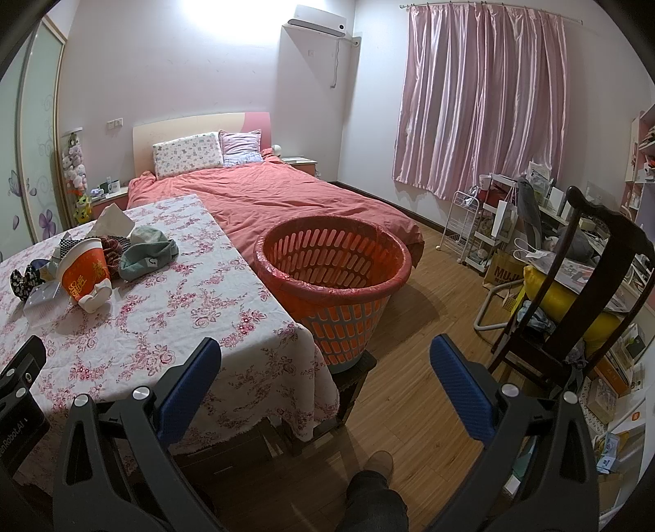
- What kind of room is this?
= A bedroom.
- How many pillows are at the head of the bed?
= There are two pillows at the head of the bed.
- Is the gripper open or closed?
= The gripper is open.
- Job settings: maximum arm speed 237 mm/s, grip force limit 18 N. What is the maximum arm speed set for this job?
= The maximum arm speed is 237 mm/s.
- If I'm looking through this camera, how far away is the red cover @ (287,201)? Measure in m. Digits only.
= 1.41
